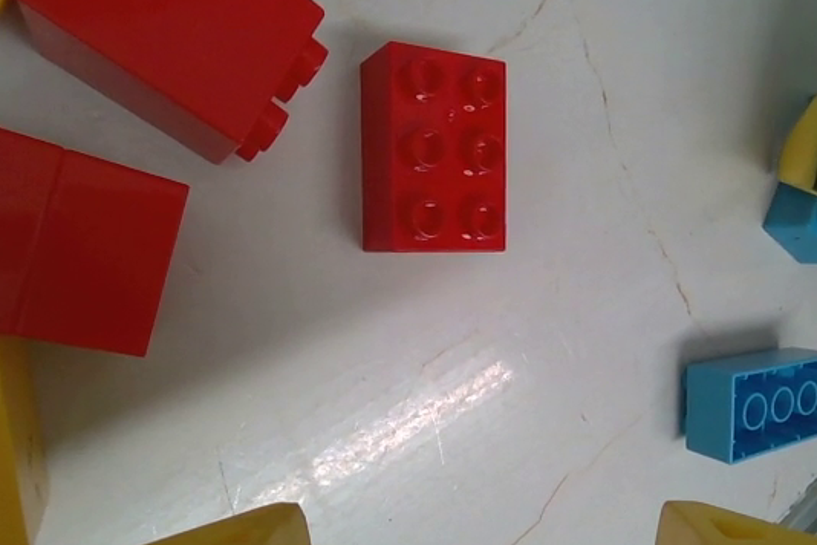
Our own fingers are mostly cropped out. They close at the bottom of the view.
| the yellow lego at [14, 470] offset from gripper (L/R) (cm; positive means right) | -7.6 |
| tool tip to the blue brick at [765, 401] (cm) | 15.8 |
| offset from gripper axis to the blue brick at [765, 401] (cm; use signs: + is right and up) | (10.2, -5.0) |
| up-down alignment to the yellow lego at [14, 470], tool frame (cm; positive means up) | 0.7 |
